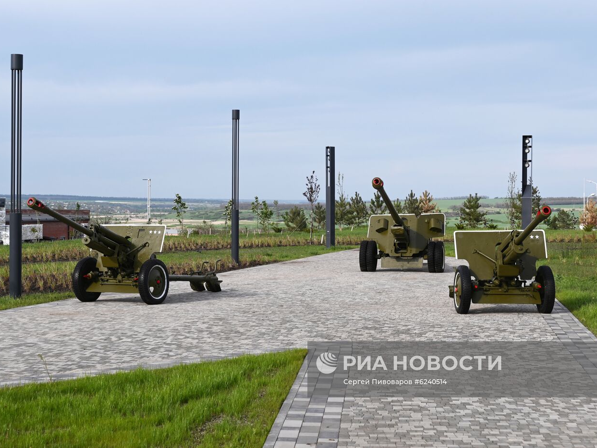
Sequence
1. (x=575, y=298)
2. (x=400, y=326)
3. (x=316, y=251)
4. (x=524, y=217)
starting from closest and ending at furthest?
(x=400, y=326), (x=575, y=298), (x=524, y=217), (x=316, y=251)

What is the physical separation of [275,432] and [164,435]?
2.64 ft

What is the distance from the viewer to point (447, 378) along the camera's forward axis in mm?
6850

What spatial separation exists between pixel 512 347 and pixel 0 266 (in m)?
16.3

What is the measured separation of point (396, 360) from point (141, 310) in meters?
5.62

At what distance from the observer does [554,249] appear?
92.7 ft

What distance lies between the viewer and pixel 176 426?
17.3 ft

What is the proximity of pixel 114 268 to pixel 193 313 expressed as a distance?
7.96ft

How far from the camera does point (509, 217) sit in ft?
145

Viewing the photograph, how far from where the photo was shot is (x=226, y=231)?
38270 millimetres

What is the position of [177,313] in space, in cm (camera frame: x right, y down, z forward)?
(-196, 144, 1154)

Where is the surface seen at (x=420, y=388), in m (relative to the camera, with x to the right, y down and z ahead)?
(1.11, 1.49, 6.44)

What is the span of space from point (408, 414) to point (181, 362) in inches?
113

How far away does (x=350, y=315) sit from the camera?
36.6ft

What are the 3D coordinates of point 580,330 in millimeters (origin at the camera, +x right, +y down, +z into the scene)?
(3821, 1442, 9586)

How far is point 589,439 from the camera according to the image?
496 cm

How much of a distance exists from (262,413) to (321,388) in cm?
91

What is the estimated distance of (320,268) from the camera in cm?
2038

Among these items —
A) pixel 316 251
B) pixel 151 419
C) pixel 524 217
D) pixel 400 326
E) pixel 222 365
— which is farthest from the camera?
pixel 316 251

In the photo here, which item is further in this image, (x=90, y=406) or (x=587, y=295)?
(x=587, y=295)

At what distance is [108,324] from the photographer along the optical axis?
10.3 meters

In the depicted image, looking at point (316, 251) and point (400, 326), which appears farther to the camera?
point (316, 251)

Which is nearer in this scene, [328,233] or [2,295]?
[2,295]
